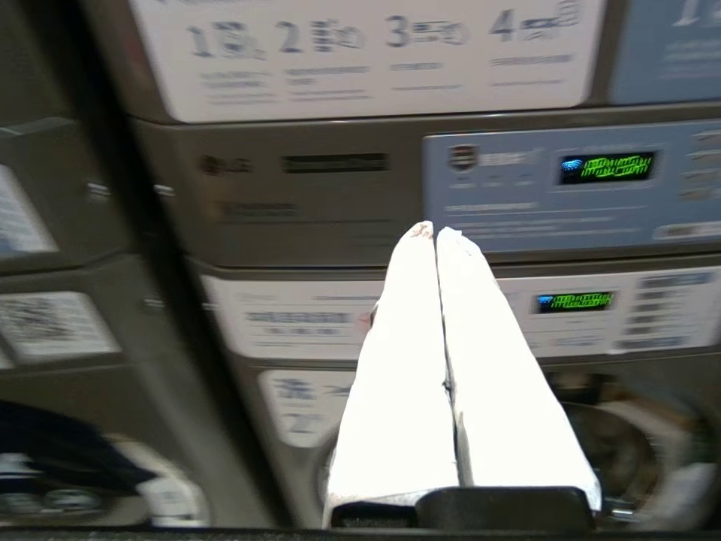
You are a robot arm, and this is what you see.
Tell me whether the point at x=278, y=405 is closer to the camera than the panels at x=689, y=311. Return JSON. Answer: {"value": false}
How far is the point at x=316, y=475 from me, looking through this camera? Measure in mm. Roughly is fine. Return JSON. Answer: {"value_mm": 679}
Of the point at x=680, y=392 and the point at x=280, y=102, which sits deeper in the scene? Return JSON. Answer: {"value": "point at x=680, y=392"}
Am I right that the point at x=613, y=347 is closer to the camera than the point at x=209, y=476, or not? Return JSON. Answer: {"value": true}
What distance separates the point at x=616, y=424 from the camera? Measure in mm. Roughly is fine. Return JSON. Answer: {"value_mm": 574}
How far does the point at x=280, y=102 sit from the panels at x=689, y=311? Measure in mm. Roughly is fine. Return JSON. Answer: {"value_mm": 403}
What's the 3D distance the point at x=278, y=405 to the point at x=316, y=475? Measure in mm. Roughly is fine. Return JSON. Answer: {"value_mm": 169}
